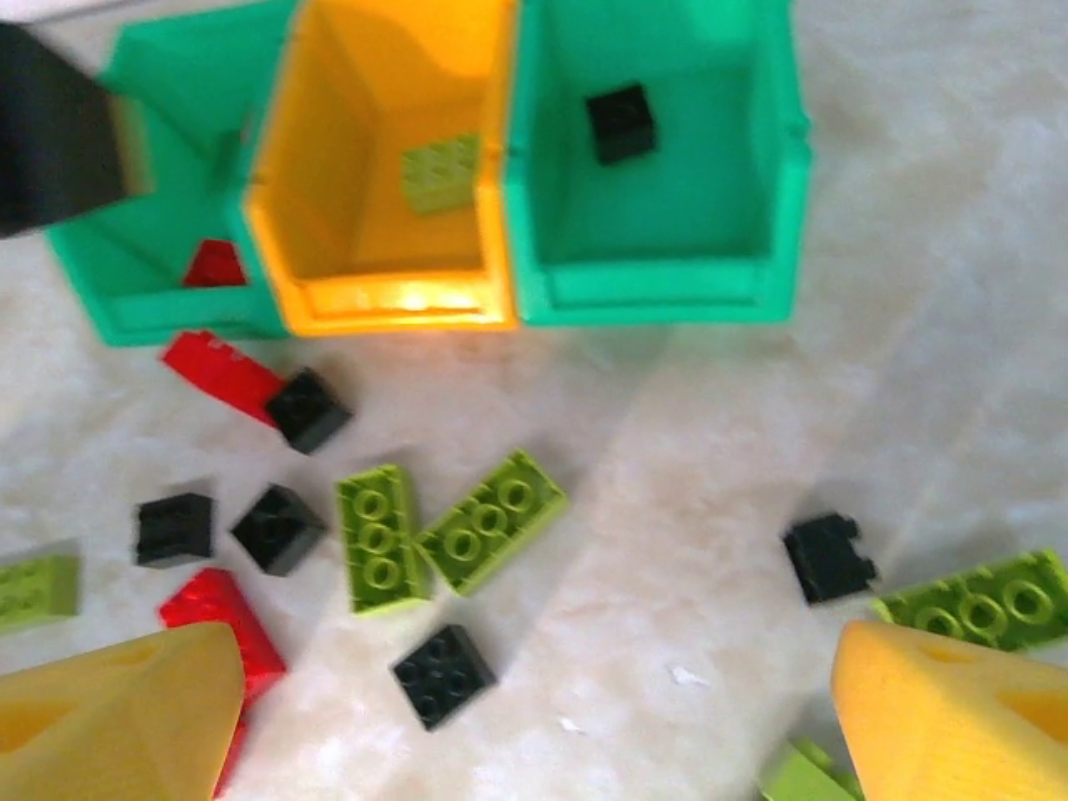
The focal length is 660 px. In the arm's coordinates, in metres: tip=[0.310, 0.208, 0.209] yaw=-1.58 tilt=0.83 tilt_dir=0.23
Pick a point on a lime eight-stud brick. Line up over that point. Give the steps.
Lime eight-stud brick: pixel (518, 499)
Spot straight below the gripper: (654, 650)
Error right in the image ≈ -0.056 m
Error up in the image ≈ 0.064 m
Image right, in the arm's axes = (cos(yaw), sin(yaw)) = (cos(-1.58), sin(-1.58)) = (-0.009, -1.000)
Image up, in the arm's axes = (-sin(yaw), cos(yaw)) = (1.000, -0.009)
Move = error right · image right + error up · image up = -0.056 · (-0.009, -1.000) + 0.064 · (1.000, -0.009) = (0.065, 0.055) m
Target = tip + move = (0.310, 0.208) + (0.065, 0.055) = (0.375, 0.263) m
Length of the move = √(0.065² + 0.055²) = 0.085 m
Lined up before moving (within 0.02 m)? 0.085 ≥ 0.02, so no
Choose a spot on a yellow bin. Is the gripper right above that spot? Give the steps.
Yellow bin: pixel (384, 79)
Spot straight below the gripper: (654, 650)
Error right in the image ≈ -0.134 m
Error up in the image ≈ 0.318 m
Image right, in the arm's axes = (cos(yaw), sin(yaw)) = (cos(-1.58), sin(-1.58)) = (-0.009, -1.000)
Image up, in the arm's axes = (-sin(yaw), cos(yaw)) = (1.000, -0.009)
Move = error right · image right + error up · image up = -0.134 · (-0.009, -1.000) + 0.318 · (1.000, -0.009) = (0.319, 0.131) m
Target = tip + move = (0.310, 0.208) + (0.319, 0.131) = (0.629, 0.339) m
Length of the move = √(0.319² + 0.131²) = 0.345 m
Lined up (within 0.02 m)? 0.345 ≥ 0.02, so no
